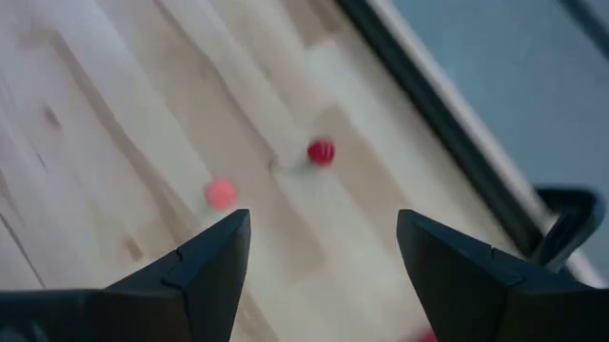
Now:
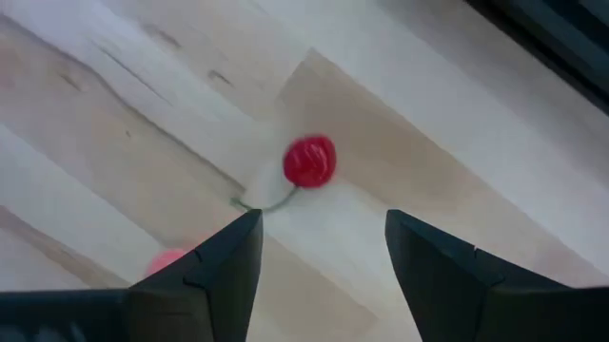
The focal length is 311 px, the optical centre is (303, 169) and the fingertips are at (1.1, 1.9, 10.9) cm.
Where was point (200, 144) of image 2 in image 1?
[262, 126]
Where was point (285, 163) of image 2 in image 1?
[311, 146]
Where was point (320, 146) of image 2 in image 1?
[331, 144]
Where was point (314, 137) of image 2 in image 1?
[328, 142]
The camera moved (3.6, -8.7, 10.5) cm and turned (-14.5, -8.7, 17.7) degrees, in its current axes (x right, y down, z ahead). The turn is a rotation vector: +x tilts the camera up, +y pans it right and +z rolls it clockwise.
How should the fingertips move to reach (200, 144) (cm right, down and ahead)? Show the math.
Match in image 1: (262, 126)
Lens distortion: small
Without the rotation = (262, 126) rotated by (14.5, 8.7, -17.7) degrees = (284, 52)
Shift in y = 52 - 144 = -92 px
Pixels from centre = 52 - 169 = -117 px
Depth = (focal length × move down - pixels from centre × move ahead) / shift = (311 × (-8.7) - (-117) × 10.5) / (-92) = (-2705.7 - (-1228.5)) / (-92) = -1477.2 / (-92) = 16.1 cm
Right of the camera = (x - centre x) × depth / focal length = (200 - 303) × 16.1 / 311 = -5.3 cm
Down from the camera = (y - centre y) × depth / focal length = (144 - 169) × 16.1 / 311 = -1.3 cm
From the fingertips = (right, down, depth) - fingertips = (-5.3, -1.3, 16.1) - (1.1, 1.9, 10.9) = (-6.4, -3.2, 5.2) cm
Would the fingertips close on that exact spot? no
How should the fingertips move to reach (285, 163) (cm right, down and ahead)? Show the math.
Match in image 1: (311, 146)
Lens distortion: small
Without the rotation = (311, 146) rotated by (14.5, 8.7, -17.7) degrees = (339, 55)
Shift in y = 55 - 163 = -108 px
Pixels from centre = 55 - 169 = -114 px
Depth = (focal length × move down - pixels from centre × move ahead) / shift = (311 × (-8.7) - (-114) × 10.5) / (-108) = (-2705.7 - (-1197)) / (-108) = -1508.7 / (-108) = 14.0 cm
Right of the camera = (x - centre x) × depth / focal length = (285 - 303) × 14.0 / 311 = -0.8 cm
Down from the camera = (y - centre y) × depth / focal length = (163 - 169) × 14.0 / 311 = -0.3 cm
From the fingertips = (right, down, depth) - fingertips = (-0.8, -0.3, 14.0) - (1.1, 1.9, 10.9) = (-1.9, -2.2, 3.1) cm
Would the fingertips close on that exact spot? no
